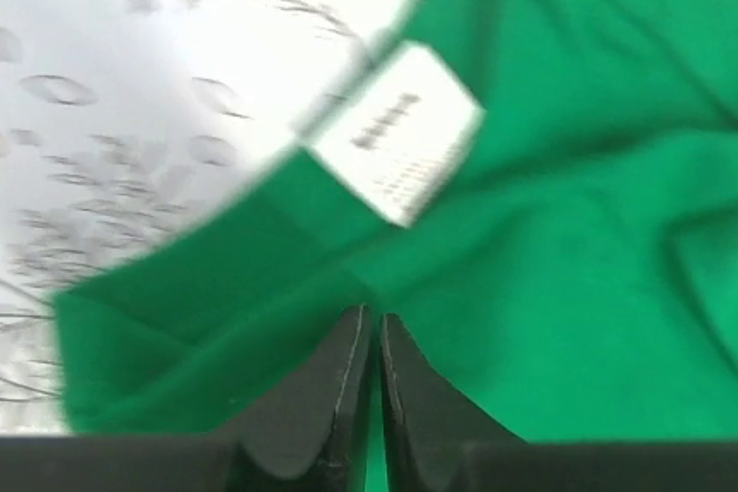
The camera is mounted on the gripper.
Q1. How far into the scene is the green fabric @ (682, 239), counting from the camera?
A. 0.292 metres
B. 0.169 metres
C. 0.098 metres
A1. B

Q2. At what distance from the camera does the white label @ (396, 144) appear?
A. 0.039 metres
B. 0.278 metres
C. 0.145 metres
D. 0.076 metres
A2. C

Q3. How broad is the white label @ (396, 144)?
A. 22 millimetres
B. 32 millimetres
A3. B

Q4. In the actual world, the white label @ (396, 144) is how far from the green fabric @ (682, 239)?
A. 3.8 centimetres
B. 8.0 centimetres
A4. B

